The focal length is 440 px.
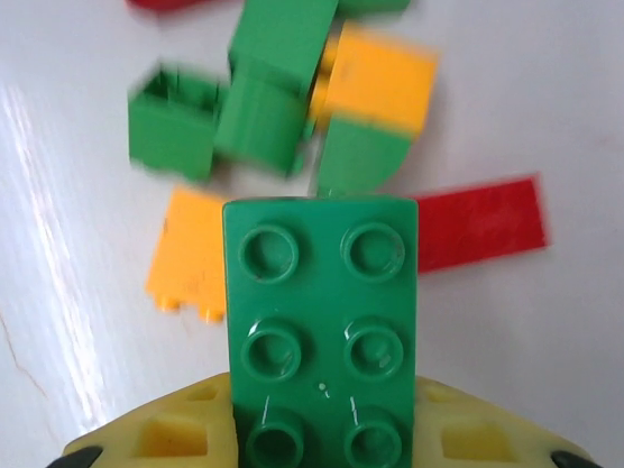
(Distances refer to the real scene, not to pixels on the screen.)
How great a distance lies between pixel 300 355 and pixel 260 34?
12.9 centimetres

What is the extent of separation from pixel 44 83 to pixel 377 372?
183mm

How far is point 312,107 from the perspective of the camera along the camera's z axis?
168mm

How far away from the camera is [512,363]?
198mm

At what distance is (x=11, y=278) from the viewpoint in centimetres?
17.6

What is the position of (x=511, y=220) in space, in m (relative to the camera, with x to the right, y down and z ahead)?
(0.082, -0.006, 0.180)

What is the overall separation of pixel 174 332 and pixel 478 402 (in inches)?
5.40

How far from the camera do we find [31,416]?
17.5cm

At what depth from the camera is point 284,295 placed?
0.071m

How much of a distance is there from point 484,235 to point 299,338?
132 mm

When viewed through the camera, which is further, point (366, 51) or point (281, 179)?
point (281, 179)

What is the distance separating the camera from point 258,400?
7.2 cm

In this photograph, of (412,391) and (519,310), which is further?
(519,310)

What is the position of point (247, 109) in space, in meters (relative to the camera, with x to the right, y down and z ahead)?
(-0.023, -0.045, 0.159)

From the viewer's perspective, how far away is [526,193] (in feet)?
0.595

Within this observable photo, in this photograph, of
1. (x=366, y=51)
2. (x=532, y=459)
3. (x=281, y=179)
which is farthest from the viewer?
(x=281, y=179)

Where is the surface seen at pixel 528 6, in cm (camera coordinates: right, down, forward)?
(10.2, -10.7, 20.6)

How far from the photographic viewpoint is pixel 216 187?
0.185 m

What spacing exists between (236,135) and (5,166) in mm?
99

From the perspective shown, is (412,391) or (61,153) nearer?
(412,391)

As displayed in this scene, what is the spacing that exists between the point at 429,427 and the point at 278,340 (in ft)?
0.090

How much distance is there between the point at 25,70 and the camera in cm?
18.0

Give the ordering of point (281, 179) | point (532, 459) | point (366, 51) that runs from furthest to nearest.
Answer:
point (281, 179), point (366, 51), point (532, 459)
